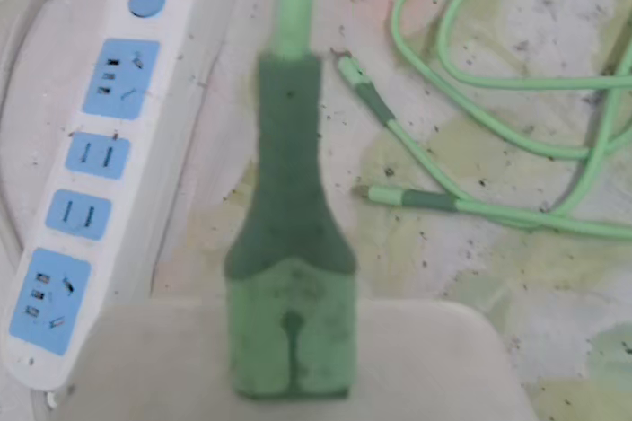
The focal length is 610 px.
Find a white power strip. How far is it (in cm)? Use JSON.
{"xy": [92, 241], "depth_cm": 24.5}
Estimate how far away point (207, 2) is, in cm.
27.2
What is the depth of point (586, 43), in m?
0.210
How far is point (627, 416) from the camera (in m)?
0.173
